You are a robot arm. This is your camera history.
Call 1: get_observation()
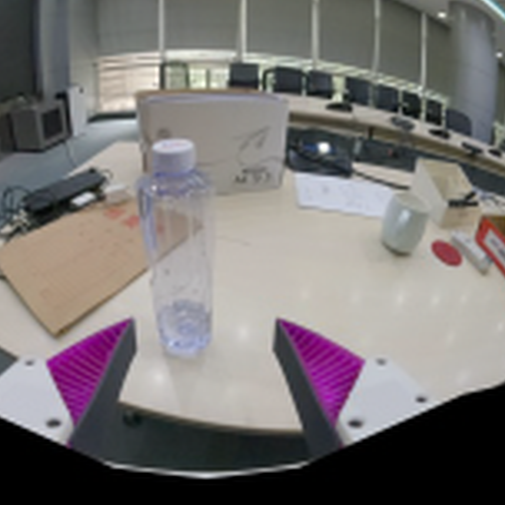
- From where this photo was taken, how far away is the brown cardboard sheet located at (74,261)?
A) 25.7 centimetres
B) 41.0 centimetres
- B
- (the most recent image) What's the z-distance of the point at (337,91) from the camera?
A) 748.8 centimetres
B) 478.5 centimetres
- B
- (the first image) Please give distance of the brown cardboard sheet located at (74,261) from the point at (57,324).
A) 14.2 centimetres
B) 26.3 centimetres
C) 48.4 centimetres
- A
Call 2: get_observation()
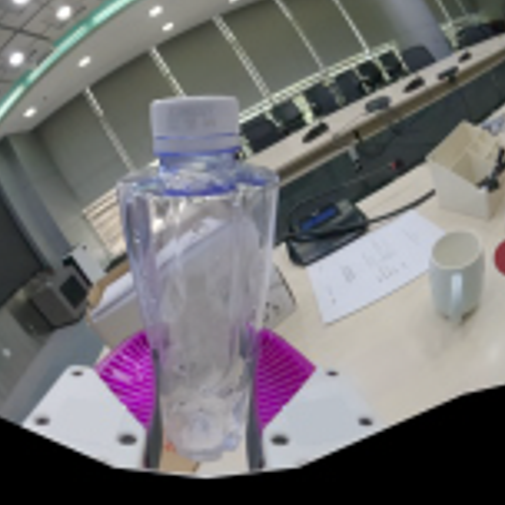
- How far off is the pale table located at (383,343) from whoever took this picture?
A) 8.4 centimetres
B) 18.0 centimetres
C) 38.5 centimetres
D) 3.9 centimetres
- C
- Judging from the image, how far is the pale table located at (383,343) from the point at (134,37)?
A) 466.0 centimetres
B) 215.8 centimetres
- A
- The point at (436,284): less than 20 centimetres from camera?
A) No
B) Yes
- A
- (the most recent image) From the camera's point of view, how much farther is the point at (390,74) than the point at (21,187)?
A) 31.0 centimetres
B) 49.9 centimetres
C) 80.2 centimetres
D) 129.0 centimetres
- D
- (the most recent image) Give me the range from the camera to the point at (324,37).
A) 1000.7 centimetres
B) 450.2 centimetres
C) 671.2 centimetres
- B
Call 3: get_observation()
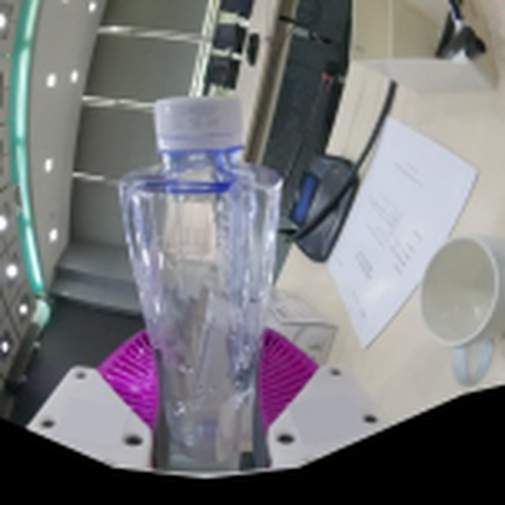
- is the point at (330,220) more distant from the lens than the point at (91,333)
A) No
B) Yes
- A
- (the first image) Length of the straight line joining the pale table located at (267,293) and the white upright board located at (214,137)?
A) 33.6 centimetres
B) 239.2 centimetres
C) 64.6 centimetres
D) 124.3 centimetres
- A
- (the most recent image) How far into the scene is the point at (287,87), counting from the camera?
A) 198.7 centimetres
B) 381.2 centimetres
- A
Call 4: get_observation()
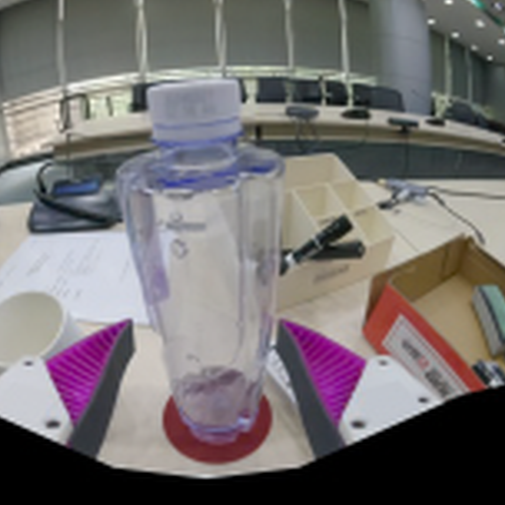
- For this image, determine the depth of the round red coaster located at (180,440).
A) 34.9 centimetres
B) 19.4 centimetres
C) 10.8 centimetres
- B
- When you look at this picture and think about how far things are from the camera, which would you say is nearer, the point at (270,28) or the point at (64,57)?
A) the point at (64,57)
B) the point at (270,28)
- A
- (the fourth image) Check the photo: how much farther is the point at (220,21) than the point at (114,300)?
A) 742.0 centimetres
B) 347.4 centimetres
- B
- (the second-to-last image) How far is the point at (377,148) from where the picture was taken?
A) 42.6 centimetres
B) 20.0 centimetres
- A
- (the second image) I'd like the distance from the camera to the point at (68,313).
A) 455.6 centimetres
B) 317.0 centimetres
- B
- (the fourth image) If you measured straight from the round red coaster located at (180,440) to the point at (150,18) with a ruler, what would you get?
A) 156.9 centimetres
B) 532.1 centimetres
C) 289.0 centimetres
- B
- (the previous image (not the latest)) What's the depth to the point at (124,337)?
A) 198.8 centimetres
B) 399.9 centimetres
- B
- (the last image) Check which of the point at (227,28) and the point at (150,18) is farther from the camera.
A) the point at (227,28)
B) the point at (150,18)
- A
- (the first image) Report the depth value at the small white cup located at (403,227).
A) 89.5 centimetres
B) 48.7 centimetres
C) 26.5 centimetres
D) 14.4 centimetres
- B
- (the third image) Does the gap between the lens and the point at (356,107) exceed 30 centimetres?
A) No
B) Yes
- B
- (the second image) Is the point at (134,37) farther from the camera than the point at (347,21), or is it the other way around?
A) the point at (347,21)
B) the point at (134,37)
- A
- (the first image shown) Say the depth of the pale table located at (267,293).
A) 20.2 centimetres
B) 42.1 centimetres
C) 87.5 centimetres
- B
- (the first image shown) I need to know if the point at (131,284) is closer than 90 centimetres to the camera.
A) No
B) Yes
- B
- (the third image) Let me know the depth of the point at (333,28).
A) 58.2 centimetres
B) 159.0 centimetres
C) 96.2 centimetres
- B
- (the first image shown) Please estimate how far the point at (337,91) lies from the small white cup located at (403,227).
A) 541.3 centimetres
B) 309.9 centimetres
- A
